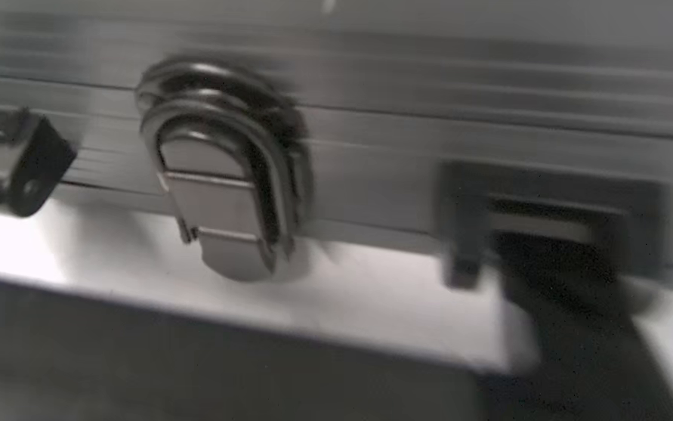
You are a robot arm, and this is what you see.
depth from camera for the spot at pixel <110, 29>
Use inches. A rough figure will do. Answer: around 3 inches
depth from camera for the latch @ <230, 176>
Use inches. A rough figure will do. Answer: around 3 inches
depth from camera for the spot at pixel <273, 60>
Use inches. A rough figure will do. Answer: around 3 inches
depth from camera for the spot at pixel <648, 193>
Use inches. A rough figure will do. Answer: around 3 inches
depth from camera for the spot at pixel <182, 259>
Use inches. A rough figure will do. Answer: around 6 inches
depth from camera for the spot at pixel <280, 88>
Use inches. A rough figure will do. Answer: around 3 inches
